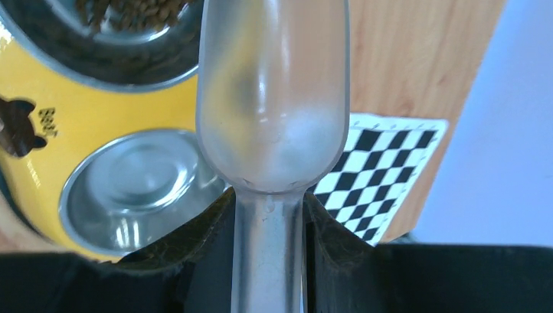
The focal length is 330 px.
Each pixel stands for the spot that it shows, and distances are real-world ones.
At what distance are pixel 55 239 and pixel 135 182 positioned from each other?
74mm

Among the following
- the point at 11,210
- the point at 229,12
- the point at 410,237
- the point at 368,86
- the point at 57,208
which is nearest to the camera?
the point at 229,12

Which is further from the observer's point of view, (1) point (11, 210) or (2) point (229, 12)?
(1) point (11, 210)

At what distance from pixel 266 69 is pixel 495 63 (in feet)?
1.71

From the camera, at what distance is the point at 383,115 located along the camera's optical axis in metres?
0.45

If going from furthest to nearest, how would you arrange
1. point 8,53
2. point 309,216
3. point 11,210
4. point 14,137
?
point 11,210 > point 14,137 > point 8,53 > point 309,216

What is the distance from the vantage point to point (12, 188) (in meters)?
0.26

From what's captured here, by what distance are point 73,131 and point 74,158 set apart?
0.02 m

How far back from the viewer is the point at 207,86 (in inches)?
5.19

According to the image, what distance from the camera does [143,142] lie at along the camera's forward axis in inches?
10.05

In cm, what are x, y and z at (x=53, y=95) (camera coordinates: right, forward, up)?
(-13.6, 20.2, 3.8)

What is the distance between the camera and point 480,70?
51.2cm

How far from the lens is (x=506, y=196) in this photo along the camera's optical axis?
1.817 feet

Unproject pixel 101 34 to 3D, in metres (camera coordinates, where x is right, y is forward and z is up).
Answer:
(-0.119, 0.225, 0.083)

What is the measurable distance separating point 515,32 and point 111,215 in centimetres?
57.2

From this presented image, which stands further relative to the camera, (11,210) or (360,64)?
(360,64)

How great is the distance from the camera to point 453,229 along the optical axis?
676 mm

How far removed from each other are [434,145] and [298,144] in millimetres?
520

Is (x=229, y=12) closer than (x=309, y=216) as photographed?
No

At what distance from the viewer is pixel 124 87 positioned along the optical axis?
8.60 inches

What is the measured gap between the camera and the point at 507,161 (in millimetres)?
533

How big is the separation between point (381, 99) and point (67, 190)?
36.2 centimetres

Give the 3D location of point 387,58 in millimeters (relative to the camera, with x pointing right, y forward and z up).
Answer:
(134, 394, 119)
